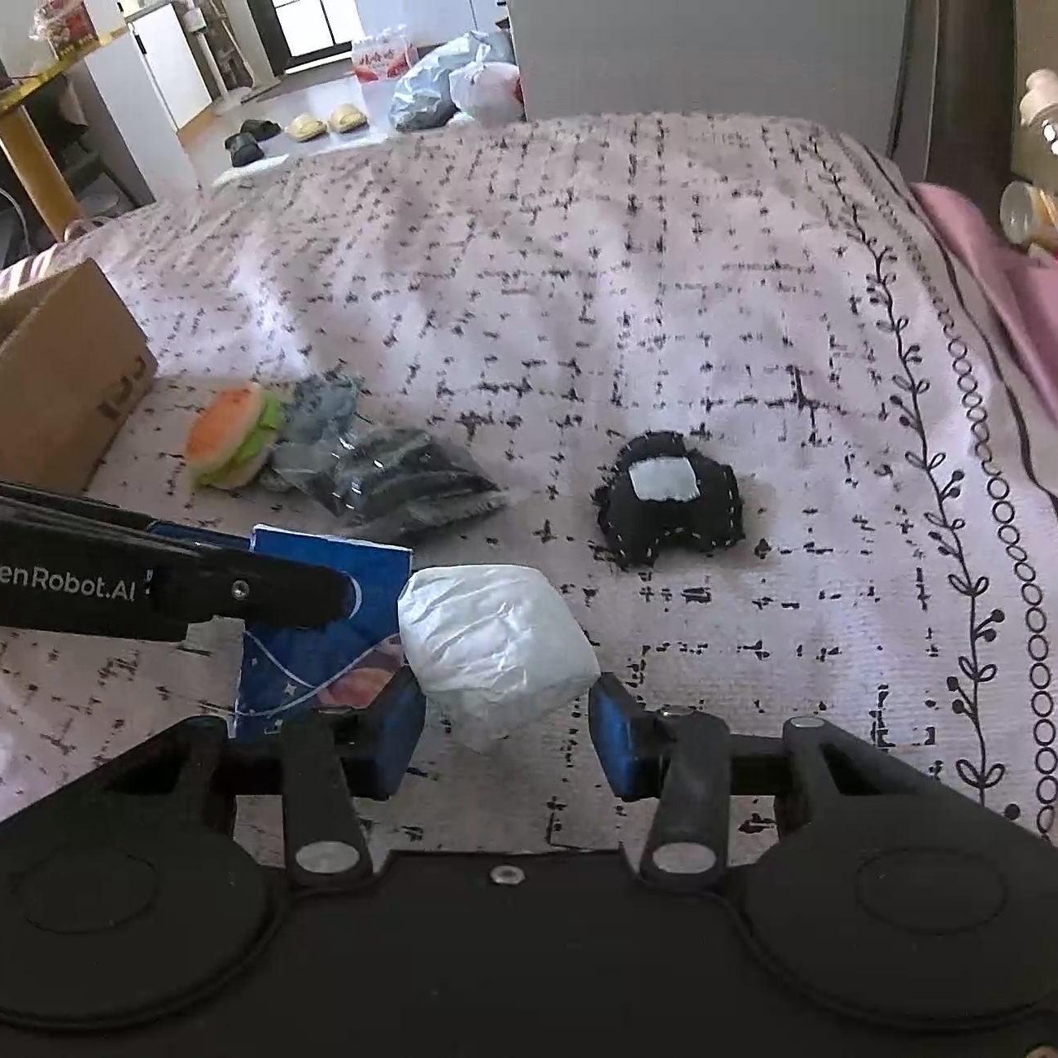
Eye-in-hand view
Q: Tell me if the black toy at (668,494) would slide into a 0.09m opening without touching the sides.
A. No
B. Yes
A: B.
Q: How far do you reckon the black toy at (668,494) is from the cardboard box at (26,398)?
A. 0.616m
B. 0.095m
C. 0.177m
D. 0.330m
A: D.
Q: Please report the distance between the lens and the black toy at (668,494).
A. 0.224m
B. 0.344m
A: A.
